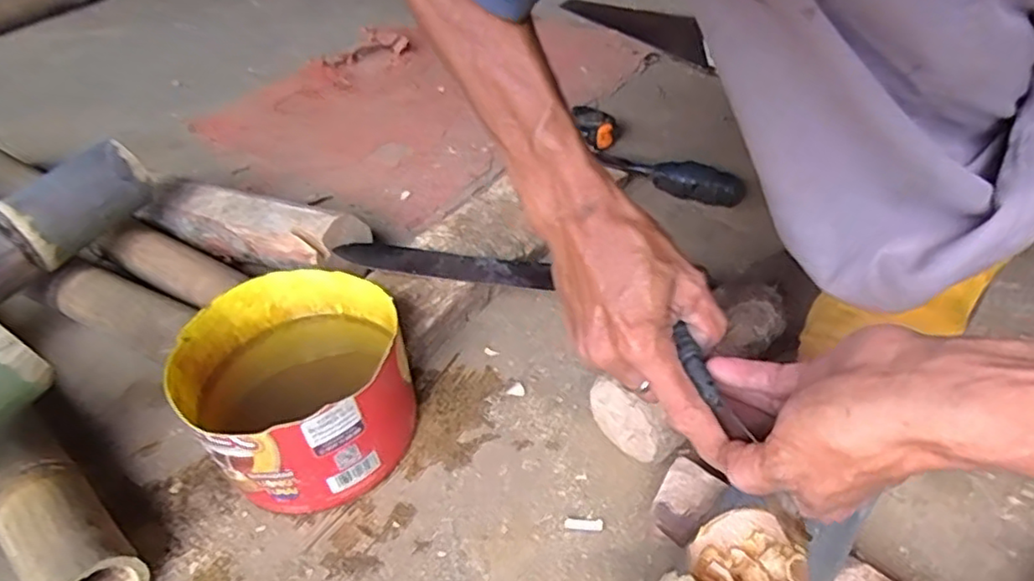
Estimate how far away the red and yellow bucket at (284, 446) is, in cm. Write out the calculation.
Edges: (164, 391), (414, 391)
Real span ~ 18.5 cm
Apparent span = 414 - 164 = 250 px
Focal length ~ 650 px
Depth = focal length * real span / apparent span = 650 * 18.5 / 250 = 48.1 cm
